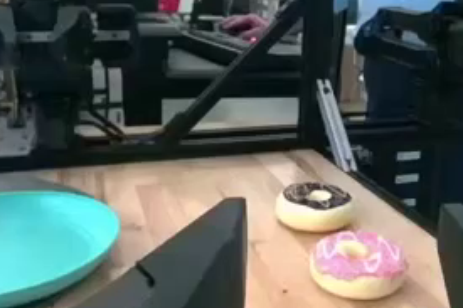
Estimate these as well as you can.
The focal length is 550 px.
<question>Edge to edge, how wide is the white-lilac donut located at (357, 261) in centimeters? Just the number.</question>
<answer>7.5</answer>
